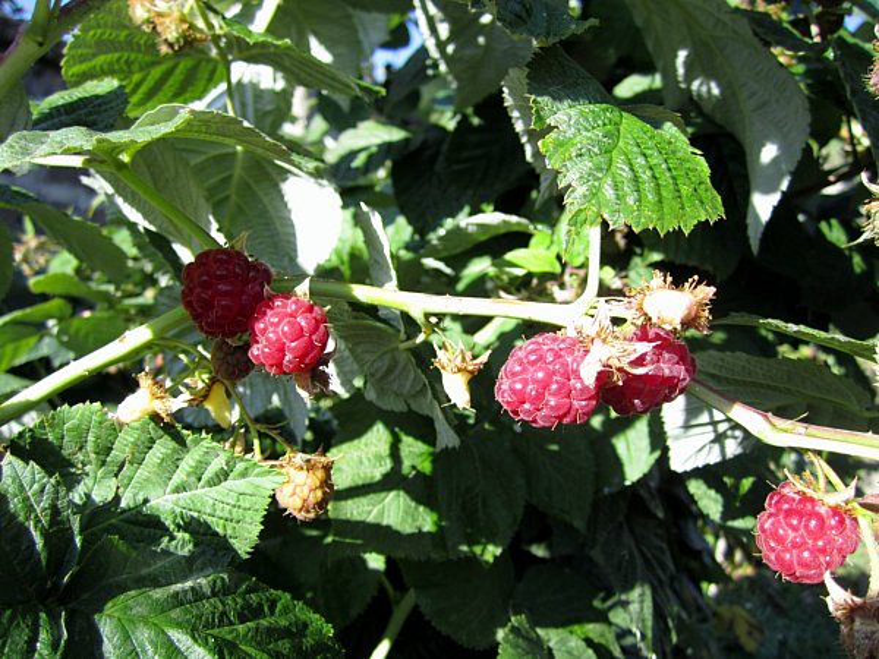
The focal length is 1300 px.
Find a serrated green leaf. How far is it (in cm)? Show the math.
Position in the image: (154, 482)
Opposite edges: (16, 435), (260, 517)
Size in the image = sqrt((260 - 16)^2 + (517 - 435)^2) = 257 px
Actual size: about 4.9 cm
Distance = focal length * actual size / size in the image = 1300 * 4.9 / 257 = 24.8 cm
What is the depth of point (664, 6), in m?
0.332
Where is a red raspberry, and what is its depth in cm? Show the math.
Position in the image: (547, 382)
Opposite edges: (498, 375), (596, 388)
Size in the image = sqrt((596 - 498)^2 + (388 - 375)^2) = 99 px
Actual size: about 1.8 cm
Distance = focal length * actual size / size in the image = 1300 * 1.8 / 99 = 23.6 cm
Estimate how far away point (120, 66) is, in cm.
31.7
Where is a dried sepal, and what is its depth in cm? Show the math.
Position in the image: (671, 303)
Opposite edges: (629, 299), (709, 308)
Size in the image = sqrt((709 - 629)^2 + (308 - 299)^2) = 81 px
Actual size: about 1.4 cm
Distance = focal length * actual size / size in the image = 1300 * 1.4 / 81 = 22.5 cm
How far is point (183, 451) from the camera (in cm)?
25.3
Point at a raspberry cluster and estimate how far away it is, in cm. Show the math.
Position in the image: (588, 381)
Opposite edges: (495, 388), (695, 363)
Size in the image = sqrt((695 - 495)^2 + (388 - 363)^2) = 202 px
Actual size: about 3.6 cm
Distance = focal length * actual size / size in the image = 1300 * 3.6 / 202 = 23.2 cm
